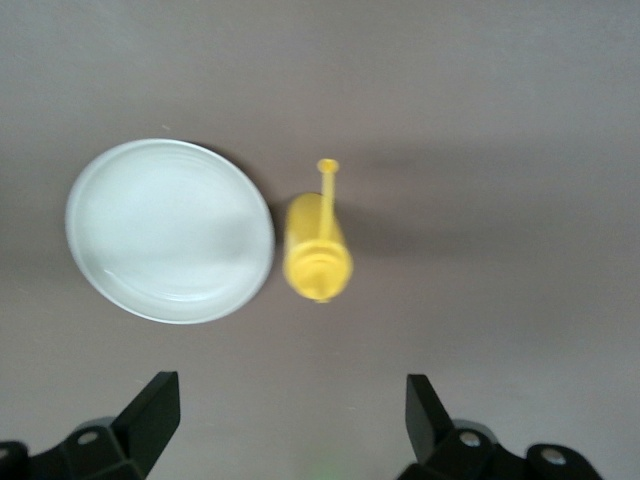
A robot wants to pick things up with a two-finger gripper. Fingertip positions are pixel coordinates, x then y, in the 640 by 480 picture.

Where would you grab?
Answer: [[283, 233], [359, 261]]

